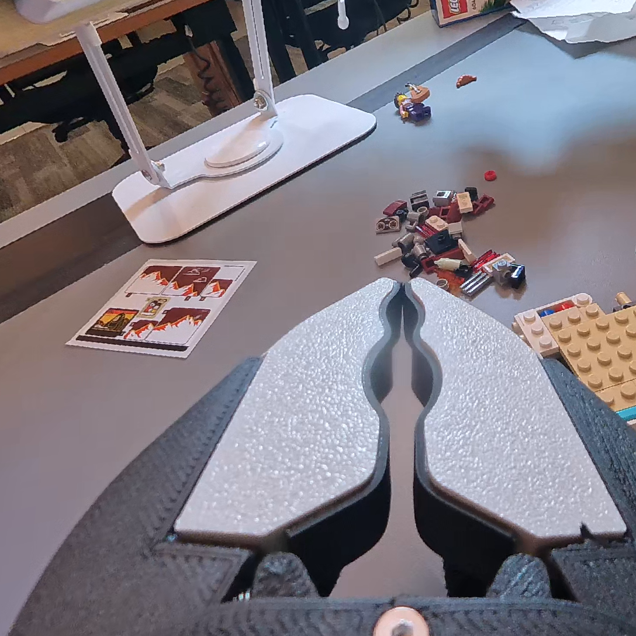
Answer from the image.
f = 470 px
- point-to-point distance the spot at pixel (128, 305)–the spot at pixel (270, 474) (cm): 29.2
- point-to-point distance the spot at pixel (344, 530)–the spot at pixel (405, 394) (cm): 14.3
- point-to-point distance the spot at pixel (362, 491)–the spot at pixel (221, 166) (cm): 41.0
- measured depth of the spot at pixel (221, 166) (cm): 43.8
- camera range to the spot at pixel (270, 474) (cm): 7.4
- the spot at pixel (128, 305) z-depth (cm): 34.2
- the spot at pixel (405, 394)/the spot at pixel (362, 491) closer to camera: spot at pixel (362, 491)
